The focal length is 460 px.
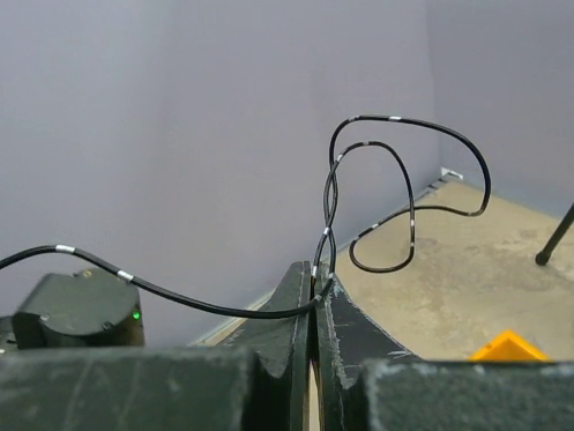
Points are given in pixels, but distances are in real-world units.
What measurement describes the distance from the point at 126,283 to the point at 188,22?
17.72 inches

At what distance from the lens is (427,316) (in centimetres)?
65.2

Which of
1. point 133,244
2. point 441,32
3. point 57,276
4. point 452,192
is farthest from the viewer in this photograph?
point 452,192

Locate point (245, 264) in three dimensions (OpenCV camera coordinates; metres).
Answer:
(-0.072, 0.085, 0.808)

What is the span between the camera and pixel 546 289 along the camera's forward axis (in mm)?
626

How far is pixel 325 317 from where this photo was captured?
3.78 inches

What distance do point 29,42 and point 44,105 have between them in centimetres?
7.3

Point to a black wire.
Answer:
[410,212]

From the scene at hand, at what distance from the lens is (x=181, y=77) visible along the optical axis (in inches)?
25.39

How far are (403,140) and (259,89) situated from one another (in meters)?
0.341

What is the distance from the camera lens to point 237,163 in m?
0.733

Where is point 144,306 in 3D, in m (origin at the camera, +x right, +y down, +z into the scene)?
(-0.224, 0.145, 0.734)

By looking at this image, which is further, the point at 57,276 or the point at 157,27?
the point at 157,27

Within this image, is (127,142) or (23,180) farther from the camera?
(127,142)

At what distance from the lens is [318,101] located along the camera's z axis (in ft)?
2.527

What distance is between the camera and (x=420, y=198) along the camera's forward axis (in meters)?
0.916

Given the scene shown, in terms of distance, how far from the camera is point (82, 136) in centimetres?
60.6

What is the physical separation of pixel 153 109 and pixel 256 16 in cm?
20.3
